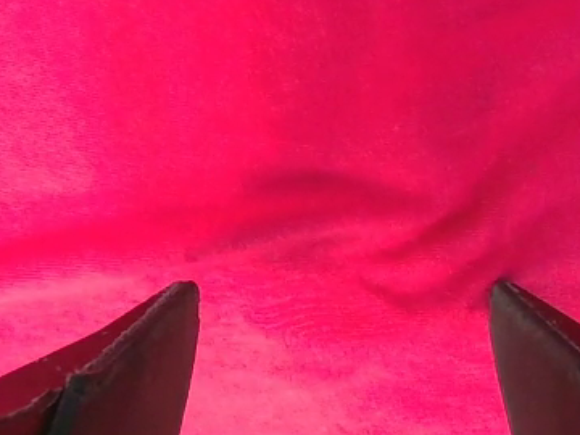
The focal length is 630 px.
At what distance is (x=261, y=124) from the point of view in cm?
13.9

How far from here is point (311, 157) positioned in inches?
5.51

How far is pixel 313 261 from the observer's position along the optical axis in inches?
6.07

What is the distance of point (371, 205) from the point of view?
0.468 ft

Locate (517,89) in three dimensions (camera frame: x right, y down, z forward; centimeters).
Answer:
(4.5, -2.5, 12.1)

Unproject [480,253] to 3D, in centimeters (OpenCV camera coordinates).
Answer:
(4.4, 0.8, 14.2)

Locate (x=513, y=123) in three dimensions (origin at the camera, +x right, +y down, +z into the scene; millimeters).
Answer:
(45, -19, 125)

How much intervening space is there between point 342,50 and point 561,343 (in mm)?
69

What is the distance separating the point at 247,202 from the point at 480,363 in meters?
0.072

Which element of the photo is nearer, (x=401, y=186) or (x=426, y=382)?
(x=401, y=186)

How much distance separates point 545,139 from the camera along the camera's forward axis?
125 millimetres

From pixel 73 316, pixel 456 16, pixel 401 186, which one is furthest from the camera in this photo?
pixel 73 316

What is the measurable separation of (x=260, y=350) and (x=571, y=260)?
3.32 inches

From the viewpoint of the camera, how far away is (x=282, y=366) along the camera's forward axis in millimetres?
174

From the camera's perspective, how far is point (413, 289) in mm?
151

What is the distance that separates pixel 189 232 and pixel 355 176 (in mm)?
45

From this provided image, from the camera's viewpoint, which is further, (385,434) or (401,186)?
(385,434)

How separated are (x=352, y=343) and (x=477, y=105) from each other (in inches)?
2.82

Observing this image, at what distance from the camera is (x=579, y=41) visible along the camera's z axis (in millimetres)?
113

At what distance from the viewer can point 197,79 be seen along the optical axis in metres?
0.137

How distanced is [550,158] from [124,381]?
9.2 cm

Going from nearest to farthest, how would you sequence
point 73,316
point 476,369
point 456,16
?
point 456,16, point 476,369, point 73,316

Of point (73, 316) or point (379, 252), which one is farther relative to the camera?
point (73, 316)
